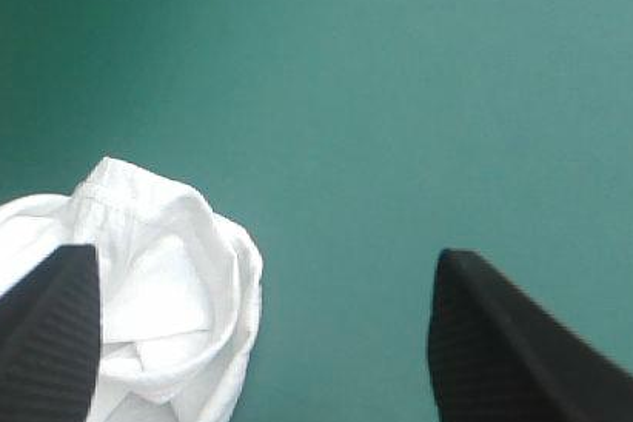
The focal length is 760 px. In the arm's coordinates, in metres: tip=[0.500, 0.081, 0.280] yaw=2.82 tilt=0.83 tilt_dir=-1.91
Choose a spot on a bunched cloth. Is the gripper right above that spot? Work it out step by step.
Bunched cloth: at (159, 291)
Going straight down, the gripper lands at: (241, 408)
Gap right in the picture: about -0.034 m
Gap up in the picture: about 0.040 m
Picture right, in the arm's axes = (cos(yaw), sin(yaw)) = (cos(2.82), sin(2.82)) = (-0.949, 0.316)
Picture up, in the arm's axes = (-sin(yaw), cos(yaw)) = (-0.316, -0.949)
Move = gap right * picture right + gap up * picture up = -0.034 * (-0.949, 0.316) + 0.040 * (-0.316, -0.949) = (0.020, -0.049) m
New position = tip + move = (0.500, 0.081) + (0.020, -0.049) = (0.520, 0.032) m
Length of the move = sqrt(0.020^2 + (-0.049)^2) = 0.053 m
Lined up (within 0.02 m)? 0.053 >= 0.02, so no
